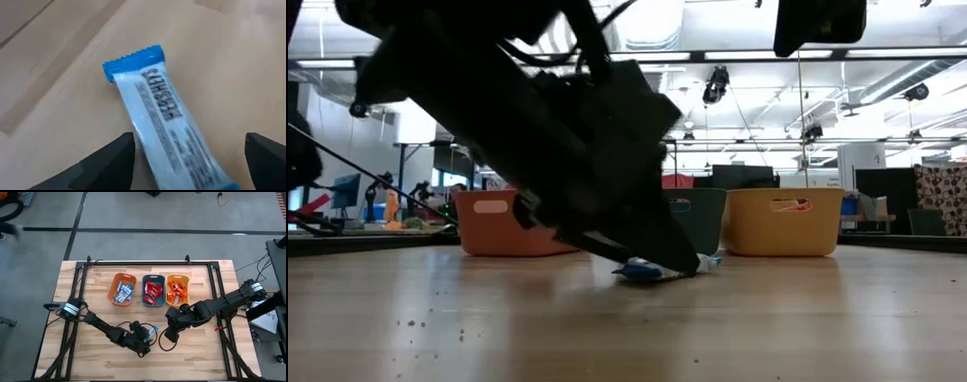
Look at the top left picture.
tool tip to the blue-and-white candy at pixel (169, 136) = 13 mm.
